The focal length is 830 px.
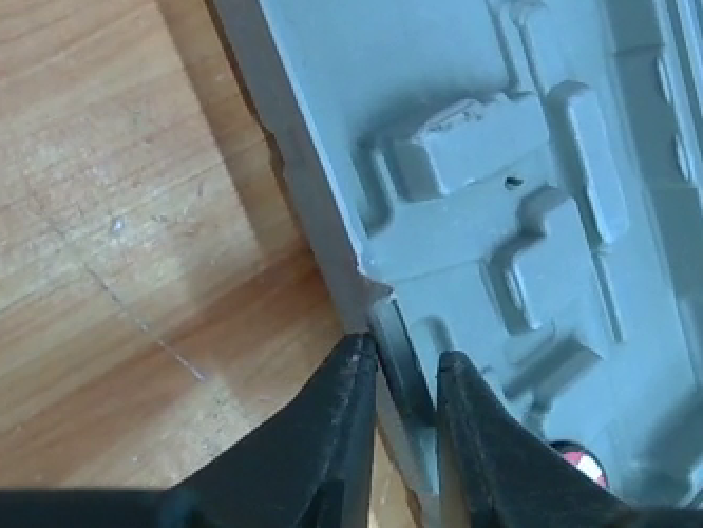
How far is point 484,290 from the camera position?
19.3cm

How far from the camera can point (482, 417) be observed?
0.104 meters

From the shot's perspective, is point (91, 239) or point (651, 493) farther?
point (651, 493)

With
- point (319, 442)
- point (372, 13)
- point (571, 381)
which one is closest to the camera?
point (319, 442)

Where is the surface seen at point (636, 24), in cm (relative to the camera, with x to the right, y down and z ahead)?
(7.7, -6.4, 21.6)

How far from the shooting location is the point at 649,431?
0.244 m

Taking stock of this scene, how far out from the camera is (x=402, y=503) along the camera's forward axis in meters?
0.198

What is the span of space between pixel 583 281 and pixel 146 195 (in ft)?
0.354

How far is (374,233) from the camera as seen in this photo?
177 mm

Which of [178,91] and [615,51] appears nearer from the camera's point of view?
[178,91]

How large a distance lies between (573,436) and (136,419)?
112mm

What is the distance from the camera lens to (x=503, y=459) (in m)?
0.090

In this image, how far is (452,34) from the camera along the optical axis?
190 mm

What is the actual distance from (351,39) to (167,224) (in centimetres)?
5.5

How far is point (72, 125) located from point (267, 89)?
0.116ft

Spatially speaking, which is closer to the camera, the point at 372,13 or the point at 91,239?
the point at 91,239

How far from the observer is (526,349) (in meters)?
0.206

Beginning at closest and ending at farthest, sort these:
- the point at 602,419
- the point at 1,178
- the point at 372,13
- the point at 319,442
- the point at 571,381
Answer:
1. the point at 319,442
2. the point at 1,178
3. the point at 372,13
4. the point at 571,381
5. the point at 602,419

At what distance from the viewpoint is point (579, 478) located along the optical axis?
0.085m

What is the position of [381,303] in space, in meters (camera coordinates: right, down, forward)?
(0.005, 0.007, 0.149)

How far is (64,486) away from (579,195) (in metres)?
0.137

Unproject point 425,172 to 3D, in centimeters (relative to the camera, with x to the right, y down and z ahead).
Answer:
(1.6, -1.9, 17.2)

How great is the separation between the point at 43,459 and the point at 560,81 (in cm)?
14.7
